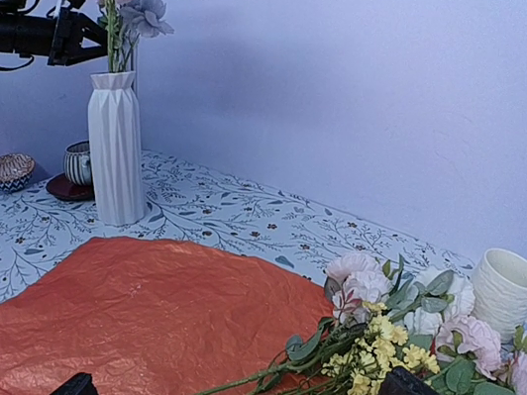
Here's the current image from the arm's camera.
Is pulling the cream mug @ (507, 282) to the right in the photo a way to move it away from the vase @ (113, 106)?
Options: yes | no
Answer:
yes
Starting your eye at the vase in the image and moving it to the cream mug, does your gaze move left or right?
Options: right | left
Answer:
right
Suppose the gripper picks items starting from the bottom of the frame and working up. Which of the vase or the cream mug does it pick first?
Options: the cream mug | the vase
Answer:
the cream mug
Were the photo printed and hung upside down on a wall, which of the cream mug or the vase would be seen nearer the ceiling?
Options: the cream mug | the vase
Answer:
the cream mug
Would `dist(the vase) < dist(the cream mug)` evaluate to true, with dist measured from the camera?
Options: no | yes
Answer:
no
